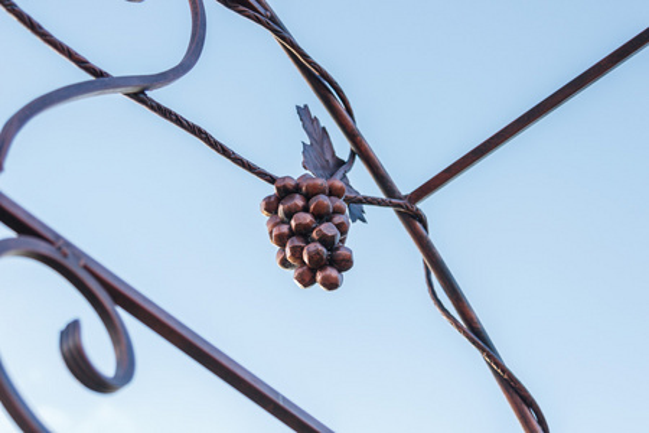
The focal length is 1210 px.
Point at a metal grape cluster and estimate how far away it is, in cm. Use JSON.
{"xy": [310, 230], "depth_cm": 127.6}
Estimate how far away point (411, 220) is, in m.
1.409
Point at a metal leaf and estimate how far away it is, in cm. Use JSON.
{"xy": [323, 156], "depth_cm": 137.0}
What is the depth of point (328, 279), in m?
1.265
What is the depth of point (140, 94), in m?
1.139
